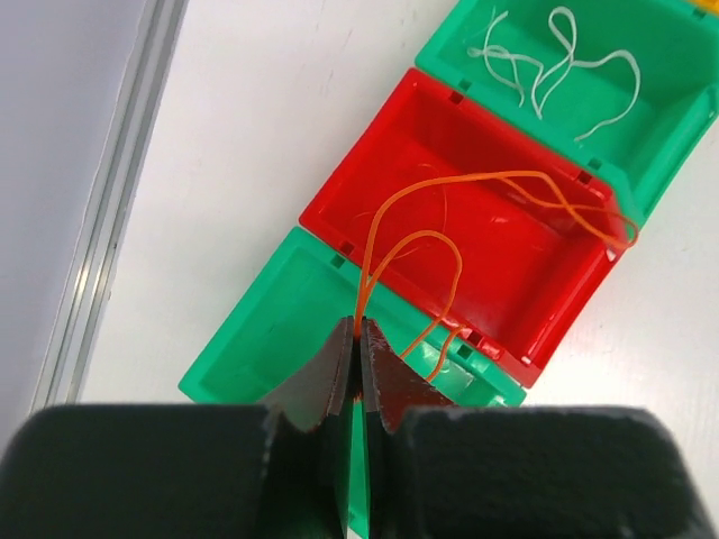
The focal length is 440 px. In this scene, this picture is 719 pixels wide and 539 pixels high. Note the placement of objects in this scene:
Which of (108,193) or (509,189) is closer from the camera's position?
(509,189)

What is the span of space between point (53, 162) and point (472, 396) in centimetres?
36.6

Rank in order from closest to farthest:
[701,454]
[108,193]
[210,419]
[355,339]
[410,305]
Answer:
[210,419], [355,339], [410,305], [701,454], [108,193]

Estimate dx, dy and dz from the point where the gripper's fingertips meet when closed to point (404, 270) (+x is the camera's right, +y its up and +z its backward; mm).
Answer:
(33, 22, -175)

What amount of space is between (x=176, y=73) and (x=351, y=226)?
207 mm

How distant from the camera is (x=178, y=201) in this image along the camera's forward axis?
35.5 centimetres

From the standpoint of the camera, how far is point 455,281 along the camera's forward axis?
1.041 ft

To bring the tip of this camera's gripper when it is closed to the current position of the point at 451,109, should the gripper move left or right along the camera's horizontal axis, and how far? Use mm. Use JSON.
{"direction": "right", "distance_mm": 56}

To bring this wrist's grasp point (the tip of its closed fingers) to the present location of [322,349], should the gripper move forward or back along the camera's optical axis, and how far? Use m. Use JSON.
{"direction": "back", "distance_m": 0.037}

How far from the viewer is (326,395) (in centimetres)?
8.3

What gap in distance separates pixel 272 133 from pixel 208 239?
100 mm

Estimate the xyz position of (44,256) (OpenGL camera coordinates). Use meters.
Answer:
(-0.262, 0.016, -0.359)

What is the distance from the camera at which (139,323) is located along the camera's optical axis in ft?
1.138

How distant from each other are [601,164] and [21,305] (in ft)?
1.411

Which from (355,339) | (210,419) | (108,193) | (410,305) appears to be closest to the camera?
(210,419)

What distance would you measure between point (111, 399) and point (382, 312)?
0.751 feet

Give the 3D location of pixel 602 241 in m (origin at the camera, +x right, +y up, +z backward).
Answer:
(0.154, 0.022, -0.280)

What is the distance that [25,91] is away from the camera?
12.23 inches

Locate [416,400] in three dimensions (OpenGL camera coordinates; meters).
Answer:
(0.010, -0.023, -0.081)

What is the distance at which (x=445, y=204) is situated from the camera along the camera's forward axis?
1.080 feet

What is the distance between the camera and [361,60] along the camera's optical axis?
1.160 ft

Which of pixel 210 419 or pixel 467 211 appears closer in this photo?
pixel 210 419

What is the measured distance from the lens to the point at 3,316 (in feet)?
1.097

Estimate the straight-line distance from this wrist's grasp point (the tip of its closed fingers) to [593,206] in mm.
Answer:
189

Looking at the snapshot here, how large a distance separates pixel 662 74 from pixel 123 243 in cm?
42.1

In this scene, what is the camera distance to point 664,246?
31.7 cm
